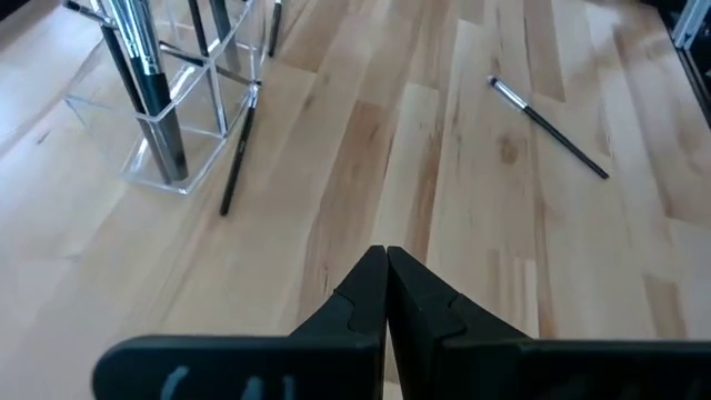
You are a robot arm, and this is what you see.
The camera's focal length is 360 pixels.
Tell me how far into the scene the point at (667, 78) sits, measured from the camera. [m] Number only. 0.460
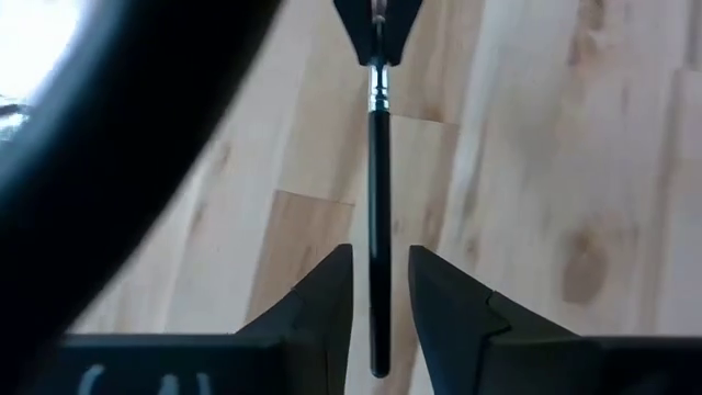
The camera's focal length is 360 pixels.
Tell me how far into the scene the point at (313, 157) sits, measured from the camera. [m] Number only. 0.175
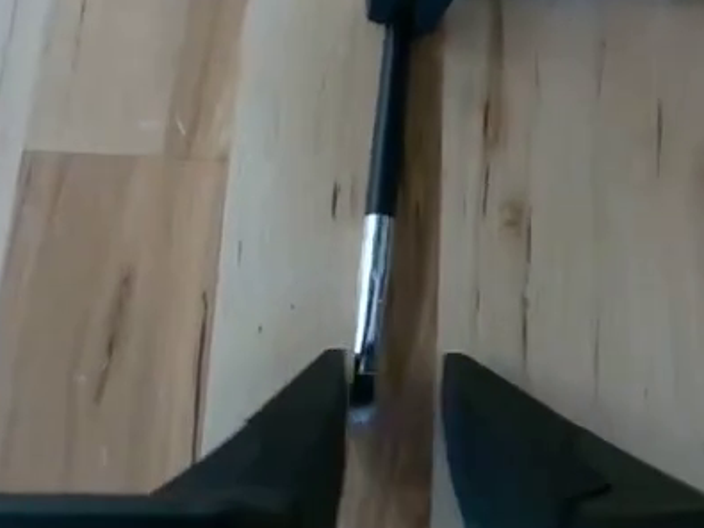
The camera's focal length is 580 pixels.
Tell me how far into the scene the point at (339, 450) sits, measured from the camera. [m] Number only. 0.089
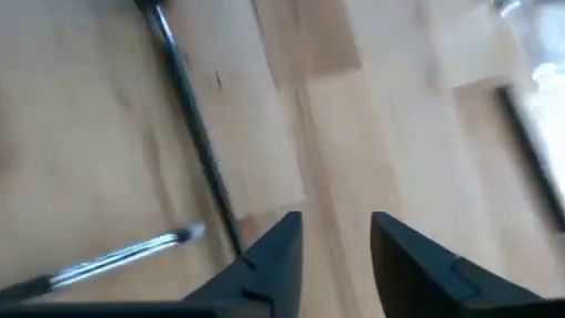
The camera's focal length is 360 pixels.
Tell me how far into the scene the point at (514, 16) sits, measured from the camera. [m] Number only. 0.190
